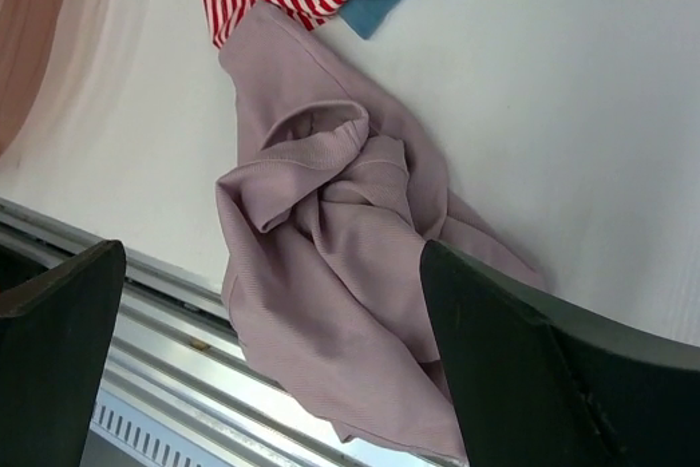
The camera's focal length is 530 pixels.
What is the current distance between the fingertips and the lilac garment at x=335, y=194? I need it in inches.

7.5 inches

